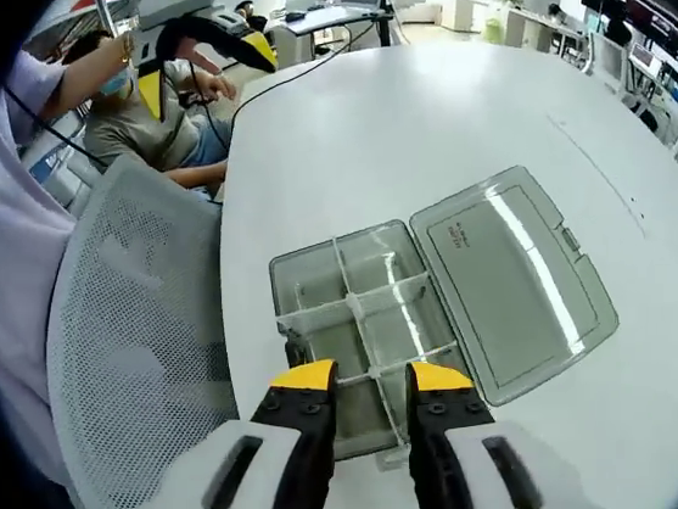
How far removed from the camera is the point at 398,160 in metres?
0.306

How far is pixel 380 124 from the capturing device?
350 millimetres

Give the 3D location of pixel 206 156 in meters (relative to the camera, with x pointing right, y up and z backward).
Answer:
(-0.538, 0.383, -0.876)

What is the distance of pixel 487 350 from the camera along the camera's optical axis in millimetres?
145

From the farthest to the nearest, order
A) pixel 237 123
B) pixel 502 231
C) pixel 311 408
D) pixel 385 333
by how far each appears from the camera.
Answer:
pixel 237 123, pixel 385 333, pixel 502 231, pixel 311 408

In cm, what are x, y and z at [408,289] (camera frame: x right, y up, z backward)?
(5.1, -2.6, -18.5)

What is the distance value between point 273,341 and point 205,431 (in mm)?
122

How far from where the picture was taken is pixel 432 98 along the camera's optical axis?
1.229ft

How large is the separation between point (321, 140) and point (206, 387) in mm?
353

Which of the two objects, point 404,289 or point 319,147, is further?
point 319,147

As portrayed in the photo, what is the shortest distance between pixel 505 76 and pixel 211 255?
723 mm

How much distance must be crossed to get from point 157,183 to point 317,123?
26.2 centimetres

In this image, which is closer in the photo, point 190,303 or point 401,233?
point 401,233

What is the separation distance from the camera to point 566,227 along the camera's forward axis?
142 mm

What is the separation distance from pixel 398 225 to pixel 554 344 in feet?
0.508

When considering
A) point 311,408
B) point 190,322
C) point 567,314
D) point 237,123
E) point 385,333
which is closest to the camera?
point 311,408

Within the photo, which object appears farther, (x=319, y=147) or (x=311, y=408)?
(x=319, y=147)

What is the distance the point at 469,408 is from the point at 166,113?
3.329 ft

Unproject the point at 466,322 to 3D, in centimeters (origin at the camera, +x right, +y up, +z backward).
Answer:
(8.9, -4.8, -16.0)

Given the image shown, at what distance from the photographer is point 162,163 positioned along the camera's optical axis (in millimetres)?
715

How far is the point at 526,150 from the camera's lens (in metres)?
0.282

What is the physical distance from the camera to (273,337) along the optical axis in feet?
0.738

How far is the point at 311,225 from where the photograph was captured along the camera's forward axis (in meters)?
0.278
